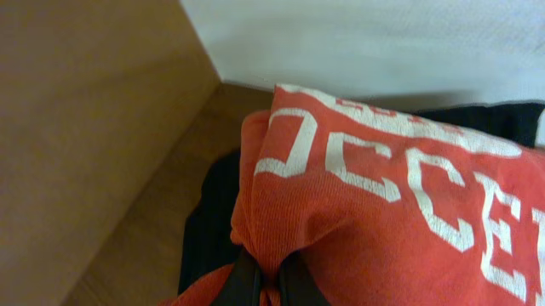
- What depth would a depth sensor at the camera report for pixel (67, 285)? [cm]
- 34.6cm
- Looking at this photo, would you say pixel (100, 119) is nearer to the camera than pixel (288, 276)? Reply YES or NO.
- NO
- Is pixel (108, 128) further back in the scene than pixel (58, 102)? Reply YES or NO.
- YES
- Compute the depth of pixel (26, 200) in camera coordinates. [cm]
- 28.6cm
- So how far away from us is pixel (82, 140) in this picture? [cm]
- 31.5cm
